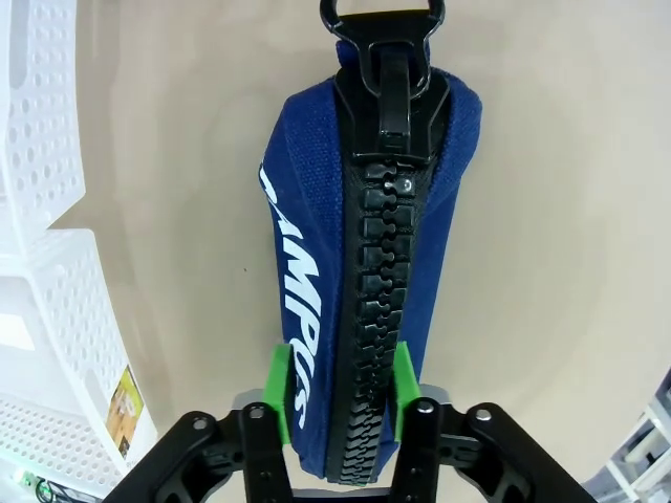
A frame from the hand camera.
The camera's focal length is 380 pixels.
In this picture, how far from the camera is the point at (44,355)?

24.5 centimeters.

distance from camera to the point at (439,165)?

10.4 centimeters.

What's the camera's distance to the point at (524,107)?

17.4 centimeters.

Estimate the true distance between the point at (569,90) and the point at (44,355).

42.1 centimeters.

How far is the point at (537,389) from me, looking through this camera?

26.2 centimeters.

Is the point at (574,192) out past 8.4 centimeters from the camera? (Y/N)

Y.

